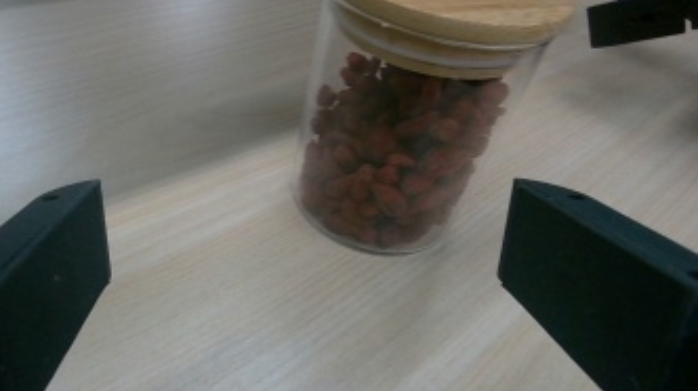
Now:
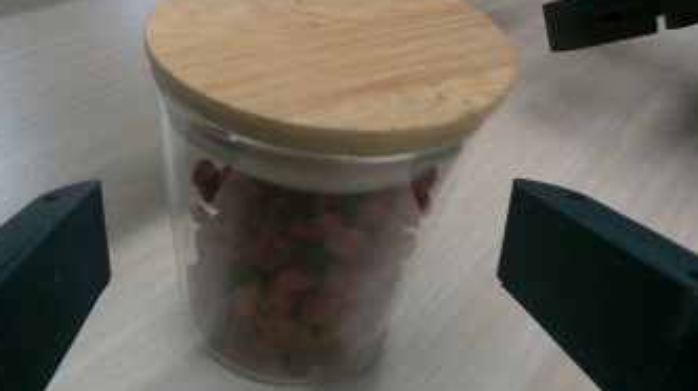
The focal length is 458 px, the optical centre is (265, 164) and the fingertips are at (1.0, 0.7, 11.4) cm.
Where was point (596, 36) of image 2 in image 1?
[631, 34]
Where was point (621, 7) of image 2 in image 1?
[654, 9]
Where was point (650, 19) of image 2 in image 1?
[679, 21]
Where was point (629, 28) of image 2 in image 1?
[661, 28]
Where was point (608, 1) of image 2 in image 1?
[644, 4]
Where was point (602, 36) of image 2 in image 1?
[636, 34]
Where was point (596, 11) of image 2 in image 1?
[633, 12]
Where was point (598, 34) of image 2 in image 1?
[633, 32]
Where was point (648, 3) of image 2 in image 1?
[678, 8]
